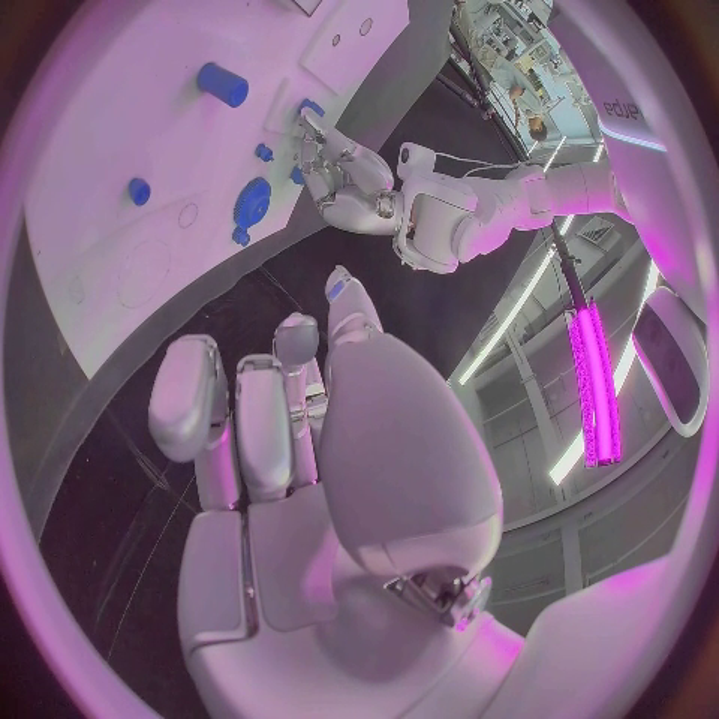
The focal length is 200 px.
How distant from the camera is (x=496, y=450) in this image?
91.16 inches

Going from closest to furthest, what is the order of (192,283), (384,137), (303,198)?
(192,283) < (303,198) < (384,137)

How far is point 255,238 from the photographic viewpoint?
303mm

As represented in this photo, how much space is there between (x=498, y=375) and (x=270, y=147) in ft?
10.293

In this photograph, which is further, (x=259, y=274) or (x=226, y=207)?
(x=259, y=274)

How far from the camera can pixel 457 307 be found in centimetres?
115.9

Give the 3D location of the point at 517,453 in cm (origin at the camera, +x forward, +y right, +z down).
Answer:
(208.5, 221.7, 101.8)

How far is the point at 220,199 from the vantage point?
16.8 centimetres

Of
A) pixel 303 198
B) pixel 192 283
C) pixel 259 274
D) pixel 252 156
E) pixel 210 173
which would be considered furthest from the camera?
pixel 259 274

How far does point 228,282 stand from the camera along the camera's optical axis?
12.19 inches

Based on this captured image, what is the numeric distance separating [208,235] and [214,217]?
0.067 feet

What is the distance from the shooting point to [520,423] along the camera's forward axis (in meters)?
2.169

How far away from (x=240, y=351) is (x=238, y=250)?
510 mm

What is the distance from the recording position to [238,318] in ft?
2.340

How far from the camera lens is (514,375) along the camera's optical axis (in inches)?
89.73

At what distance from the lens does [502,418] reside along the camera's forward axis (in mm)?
2343

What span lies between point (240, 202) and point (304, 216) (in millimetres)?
284

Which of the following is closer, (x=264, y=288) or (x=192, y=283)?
(x=192, y=283)

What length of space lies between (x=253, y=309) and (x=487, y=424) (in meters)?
3.031

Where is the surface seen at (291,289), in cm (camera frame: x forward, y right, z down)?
(94.2, -30.4, -27.2)

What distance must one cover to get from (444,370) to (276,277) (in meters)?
1.142

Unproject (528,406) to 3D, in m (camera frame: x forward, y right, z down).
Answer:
(2.100, 2.360, 0.515)

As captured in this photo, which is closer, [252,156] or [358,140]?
[252,156]
